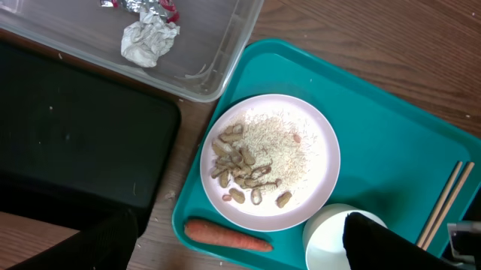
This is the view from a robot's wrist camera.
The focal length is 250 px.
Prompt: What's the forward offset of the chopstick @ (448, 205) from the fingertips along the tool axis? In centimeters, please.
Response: 22.0 centimeters.

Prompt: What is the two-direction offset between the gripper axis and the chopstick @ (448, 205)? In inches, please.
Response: 12.7 inches to the right, then 7.6 inches down.

